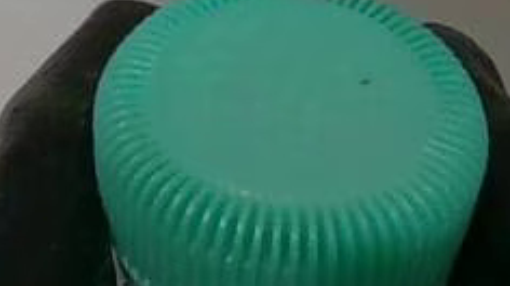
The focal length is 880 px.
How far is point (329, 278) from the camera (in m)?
0.063
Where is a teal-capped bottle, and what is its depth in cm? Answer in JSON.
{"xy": [294, 137], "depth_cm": 6.7}
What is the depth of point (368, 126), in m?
0.068
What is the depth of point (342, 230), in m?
0.063
